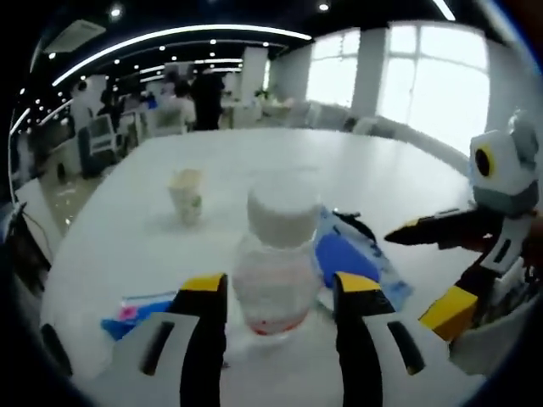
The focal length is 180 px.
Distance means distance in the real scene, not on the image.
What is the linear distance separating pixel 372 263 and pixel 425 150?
2392mm

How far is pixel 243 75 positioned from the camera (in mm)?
4539

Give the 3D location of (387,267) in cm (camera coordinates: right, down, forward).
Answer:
(15.8, 10.0, 21.4)

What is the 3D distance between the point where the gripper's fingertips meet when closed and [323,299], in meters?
0.112

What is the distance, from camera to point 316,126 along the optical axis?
92.98 inches

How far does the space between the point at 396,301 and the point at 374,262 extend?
73 mm

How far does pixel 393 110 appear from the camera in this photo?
6.720 ft

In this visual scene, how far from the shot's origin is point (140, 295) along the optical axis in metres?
0.162

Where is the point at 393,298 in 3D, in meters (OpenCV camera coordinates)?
(0.146, 0.127, 0.170)

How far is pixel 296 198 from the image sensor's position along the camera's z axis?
74 mm

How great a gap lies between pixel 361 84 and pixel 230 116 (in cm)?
239.8

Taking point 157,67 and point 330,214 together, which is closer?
point 330,214

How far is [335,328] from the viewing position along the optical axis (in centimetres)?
16.4

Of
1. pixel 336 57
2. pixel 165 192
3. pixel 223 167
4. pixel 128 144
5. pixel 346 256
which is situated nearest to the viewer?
pixel 346 256

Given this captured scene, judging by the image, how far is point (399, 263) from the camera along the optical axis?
248 mm

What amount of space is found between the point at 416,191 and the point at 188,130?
2.597 meters

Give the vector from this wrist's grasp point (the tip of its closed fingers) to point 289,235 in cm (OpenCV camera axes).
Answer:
(0.7, -3.5, -5.1)

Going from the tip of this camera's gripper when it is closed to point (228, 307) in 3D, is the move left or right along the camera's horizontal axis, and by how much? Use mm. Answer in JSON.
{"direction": "left", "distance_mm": 57}

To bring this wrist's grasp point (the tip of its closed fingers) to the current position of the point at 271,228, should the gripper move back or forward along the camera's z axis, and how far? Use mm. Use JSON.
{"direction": "back", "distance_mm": 52}

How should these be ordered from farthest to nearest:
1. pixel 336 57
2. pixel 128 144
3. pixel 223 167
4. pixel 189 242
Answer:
pixel 336 57 → pixel 128 144 → pixel 223 167 → pixel 189 242

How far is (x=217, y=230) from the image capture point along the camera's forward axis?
293 millimetres

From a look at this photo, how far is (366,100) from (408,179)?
8.555ft

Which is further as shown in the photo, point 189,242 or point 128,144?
point 128,144

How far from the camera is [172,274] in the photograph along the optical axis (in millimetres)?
206

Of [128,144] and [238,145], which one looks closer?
[238,145]

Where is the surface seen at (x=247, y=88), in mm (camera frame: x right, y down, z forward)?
(-973, -3409, 4776)

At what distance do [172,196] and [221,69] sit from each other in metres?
6.411
